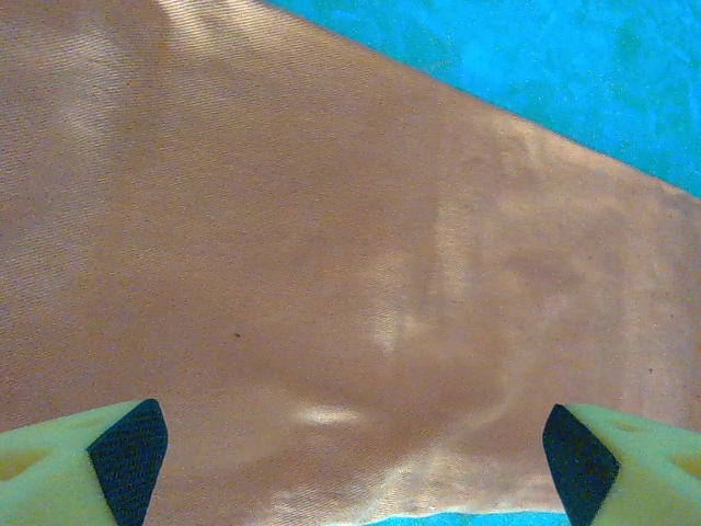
[request] Which is farther from the spot the photo was taken from, the spot at pixel (0, 302) or the spot at pixel (348, 278)?
[reply] The spot at pixel (348, 278)
[request] The spot at pixel (454, 90) nearer to the lens than the spot at pixel (39, 161)?
[reply] No
[request] I need to know: is the spot at pixel (561, 308) over 61 centimeters from the camera?
[reply] No
[request] Depth to the spot at pixel (231, 202), please.
[reply] 21.9 centimeters
[request] How far does the spot at pixel (454, 90) sit from the spot at pixel (561, 308)?
[reply] 16.5 centimeters
[request] what is distance between the spot at pixel (456, 403) and the spot at pixel (348, 278)
[reply] 10.5 centimeters
[request] How far into the scene is the spot at pixel (456, 403), counting from the camera?
[reply] 26.4 centimeters
